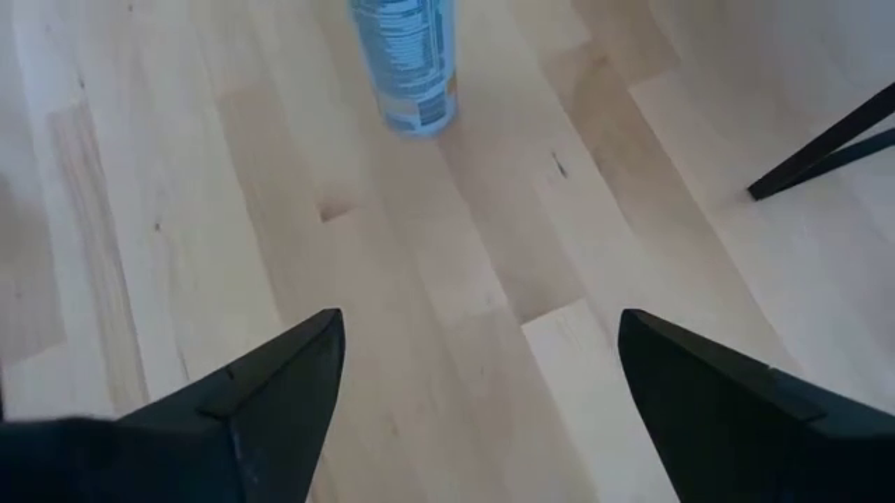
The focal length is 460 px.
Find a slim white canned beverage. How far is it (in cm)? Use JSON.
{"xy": [406, 27], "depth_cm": 22.7}
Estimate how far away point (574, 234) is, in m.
0.297
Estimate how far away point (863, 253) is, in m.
0.281
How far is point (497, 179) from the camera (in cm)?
31.1
